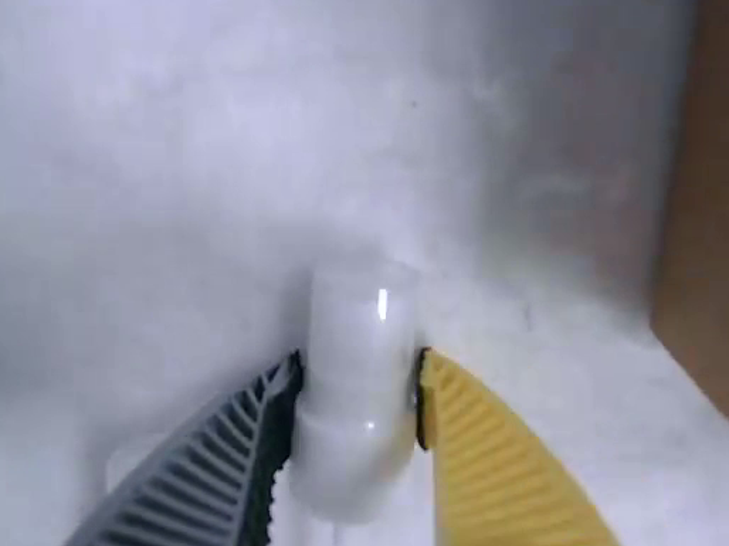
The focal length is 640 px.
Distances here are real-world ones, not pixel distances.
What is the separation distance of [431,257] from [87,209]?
66 millimetres

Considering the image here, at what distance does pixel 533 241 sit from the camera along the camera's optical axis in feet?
0.41

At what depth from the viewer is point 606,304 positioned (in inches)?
5.05

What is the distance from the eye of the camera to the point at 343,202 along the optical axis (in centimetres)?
12.2

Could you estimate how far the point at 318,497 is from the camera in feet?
0.40

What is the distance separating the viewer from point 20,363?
13.3cm

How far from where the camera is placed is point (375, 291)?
0.12 meters

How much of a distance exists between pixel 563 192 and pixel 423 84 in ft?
0.11

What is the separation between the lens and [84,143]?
11.8 centimetres

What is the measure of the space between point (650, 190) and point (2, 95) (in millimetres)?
119

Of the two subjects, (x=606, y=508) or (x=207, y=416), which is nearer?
(x=207, y=416)

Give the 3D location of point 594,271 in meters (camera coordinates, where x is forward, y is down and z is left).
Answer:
(0.126, 0.000, -0.045)

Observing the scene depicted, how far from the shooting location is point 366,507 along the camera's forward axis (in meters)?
0.12

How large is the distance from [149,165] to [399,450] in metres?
0.07

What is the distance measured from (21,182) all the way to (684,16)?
0.12 m

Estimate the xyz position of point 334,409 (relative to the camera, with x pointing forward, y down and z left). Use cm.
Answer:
(11.7, 2.5, 0.6)

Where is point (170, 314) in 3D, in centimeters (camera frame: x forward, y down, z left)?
(12.9, 0.8, 3.9)

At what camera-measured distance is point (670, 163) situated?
119mm
